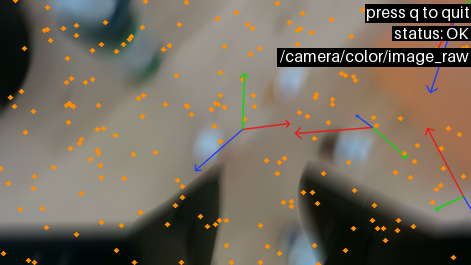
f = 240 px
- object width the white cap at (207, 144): 0.8 inches
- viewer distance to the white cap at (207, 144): 7.2 inches
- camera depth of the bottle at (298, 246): 6.7 inches
